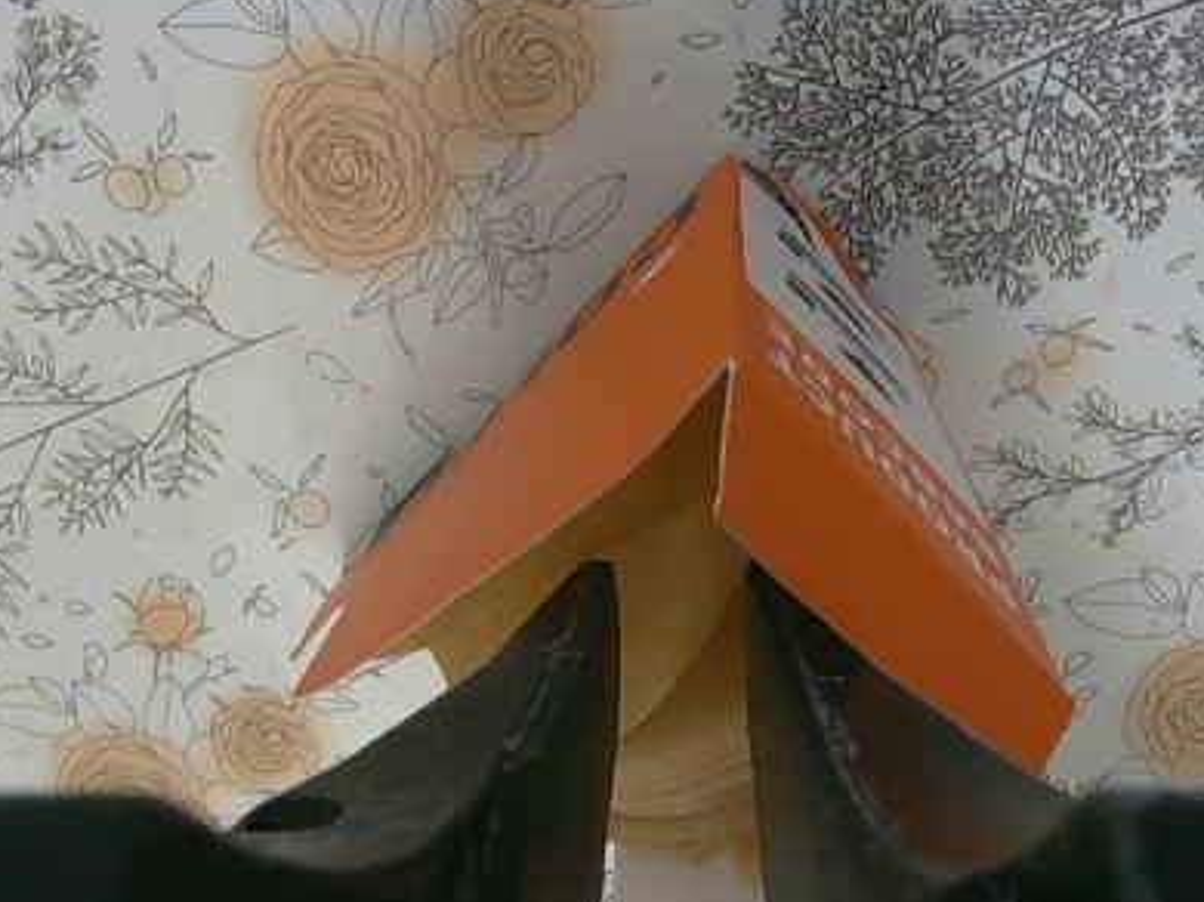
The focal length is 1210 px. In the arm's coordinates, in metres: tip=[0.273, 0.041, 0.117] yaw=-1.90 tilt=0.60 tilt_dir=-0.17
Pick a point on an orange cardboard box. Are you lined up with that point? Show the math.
Orange cardboard box: pixel (742, 319)
Spot straight below the gripper: (737, 391)
Error right in the picture ≈ 0.010 m
Error up in the picture ≈ 0.037 m
Picture right, in the arm's axes = (cos(yaw), sin(yaw)) = (cos(-1.90), sin(-1.90)) = (-0.323, -0.946)
Picture up, in the arm's axes = (-sin(yaw), cos(yaw)) = (0.946, -0.323)
Move = error right * picture right + error up * picture up = 0.010 * (-0.323, -0.946) + 0.037 * (0.946, -0.323) = (0.032, -0.021) m
New position = tip + move = (0.273, 0.041) + (0.032, -0.021) = (0.305, 0.020) m
Distance to move = sqrt(0.032^2 + (-0.021)^2) = 0.038 m
Lined up (within 0.02 m)? 0.038 >= 0.02, so no
